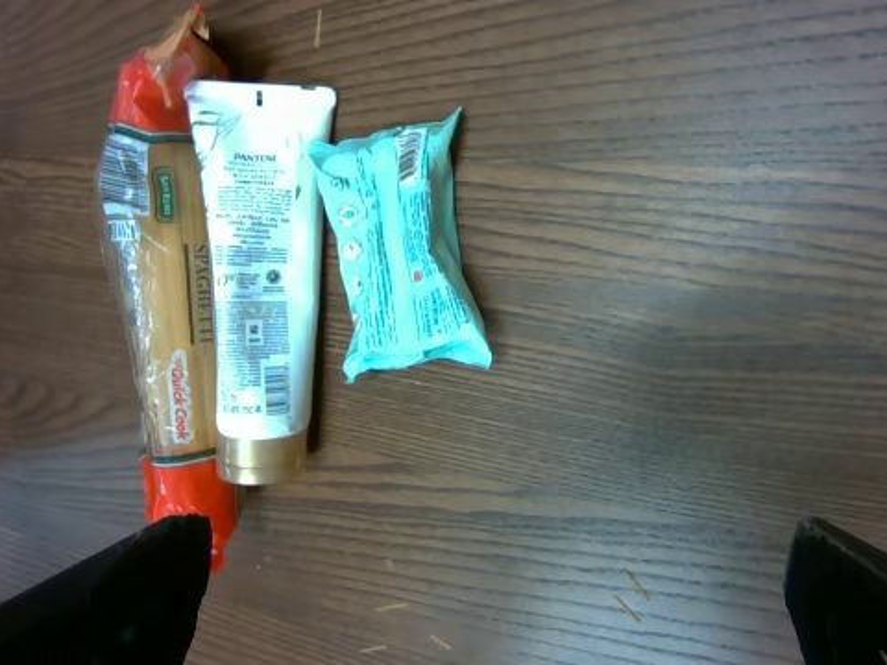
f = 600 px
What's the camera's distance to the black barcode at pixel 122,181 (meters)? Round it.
0.31

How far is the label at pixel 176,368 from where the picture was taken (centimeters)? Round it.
32

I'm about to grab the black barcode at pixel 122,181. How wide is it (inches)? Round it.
1

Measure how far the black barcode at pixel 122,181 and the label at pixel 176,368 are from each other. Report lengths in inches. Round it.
4

